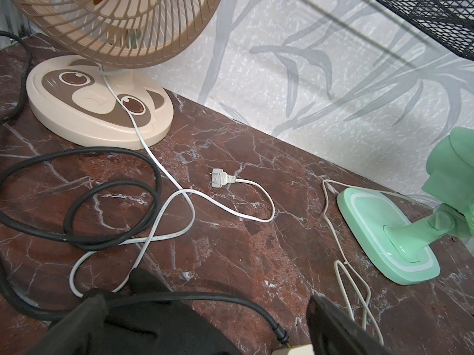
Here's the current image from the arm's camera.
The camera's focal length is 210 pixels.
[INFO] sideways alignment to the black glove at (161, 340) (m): left 0.039
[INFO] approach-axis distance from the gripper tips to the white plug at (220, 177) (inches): 9.6
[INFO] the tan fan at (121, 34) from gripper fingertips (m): 0.267
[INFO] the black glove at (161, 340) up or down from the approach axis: down
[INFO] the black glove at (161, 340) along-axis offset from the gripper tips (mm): 49
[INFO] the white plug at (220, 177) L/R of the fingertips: right
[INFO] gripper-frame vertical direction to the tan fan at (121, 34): up
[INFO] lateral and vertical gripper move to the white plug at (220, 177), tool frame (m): right 0.024, down 0.050
